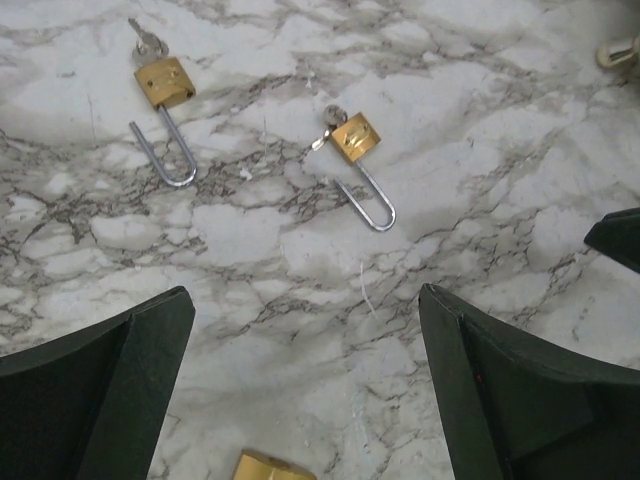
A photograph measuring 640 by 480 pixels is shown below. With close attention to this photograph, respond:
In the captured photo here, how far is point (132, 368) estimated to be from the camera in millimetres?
101

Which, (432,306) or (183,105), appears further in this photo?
(183,105)

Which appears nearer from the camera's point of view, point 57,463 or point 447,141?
point 57,463

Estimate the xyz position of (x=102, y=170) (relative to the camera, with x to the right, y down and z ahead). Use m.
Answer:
(-0.138, -0.047, 0.243)

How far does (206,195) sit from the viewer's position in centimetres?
25.7

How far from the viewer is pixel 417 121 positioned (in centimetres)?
31.0

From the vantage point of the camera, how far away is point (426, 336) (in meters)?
0.14

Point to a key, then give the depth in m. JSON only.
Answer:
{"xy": [147, 42], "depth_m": 0.264}

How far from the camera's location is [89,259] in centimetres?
23.2

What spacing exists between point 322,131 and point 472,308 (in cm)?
20.3

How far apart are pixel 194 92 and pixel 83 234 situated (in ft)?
0.38

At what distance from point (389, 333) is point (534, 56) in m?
0.29

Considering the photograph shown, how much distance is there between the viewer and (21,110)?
23.7 centimetres

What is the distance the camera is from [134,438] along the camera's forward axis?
0.10 meters

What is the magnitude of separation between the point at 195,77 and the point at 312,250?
0.473 ft

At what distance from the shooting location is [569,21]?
1.237 ft

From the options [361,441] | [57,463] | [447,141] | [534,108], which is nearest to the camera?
[57,463]

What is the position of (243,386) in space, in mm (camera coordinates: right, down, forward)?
(-50, 87, 242)
